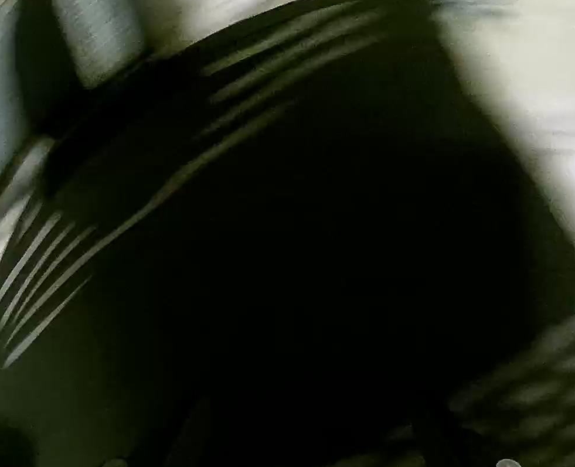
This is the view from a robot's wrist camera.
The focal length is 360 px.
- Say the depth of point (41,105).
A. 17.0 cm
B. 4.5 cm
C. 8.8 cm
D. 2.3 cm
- A.
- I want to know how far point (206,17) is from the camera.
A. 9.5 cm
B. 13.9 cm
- B.
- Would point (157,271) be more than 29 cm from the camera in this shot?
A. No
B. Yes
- A.
